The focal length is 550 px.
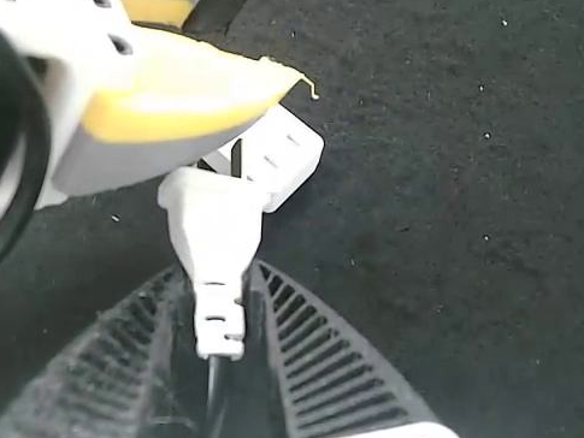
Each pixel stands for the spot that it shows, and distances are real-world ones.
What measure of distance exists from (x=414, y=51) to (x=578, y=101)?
7.4cm

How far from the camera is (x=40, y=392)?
0.08 m

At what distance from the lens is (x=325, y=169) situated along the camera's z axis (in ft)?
0.70

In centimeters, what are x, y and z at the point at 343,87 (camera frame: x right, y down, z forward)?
(2.1, -5.5, 22.7)

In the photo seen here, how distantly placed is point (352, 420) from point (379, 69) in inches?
7.04

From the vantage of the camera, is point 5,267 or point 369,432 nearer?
point 369,432

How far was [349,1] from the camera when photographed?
0.24 metres

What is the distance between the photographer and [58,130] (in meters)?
0.08

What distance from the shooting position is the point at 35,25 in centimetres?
7.2

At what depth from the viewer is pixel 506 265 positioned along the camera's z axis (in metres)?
0.21

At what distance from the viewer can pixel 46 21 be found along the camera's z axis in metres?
0.07

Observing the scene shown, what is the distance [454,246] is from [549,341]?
46 millimetres

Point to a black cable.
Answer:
(214, 407)

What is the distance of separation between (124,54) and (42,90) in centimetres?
1.4

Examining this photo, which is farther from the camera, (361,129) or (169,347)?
(361,129)

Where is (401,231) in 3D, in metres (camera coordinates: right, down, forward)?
(0.041, 0.005, 0.209)

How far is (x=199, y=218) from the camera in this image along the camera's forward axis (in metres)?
0.12

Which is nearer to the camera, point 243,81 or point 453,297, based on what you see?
point 243,81
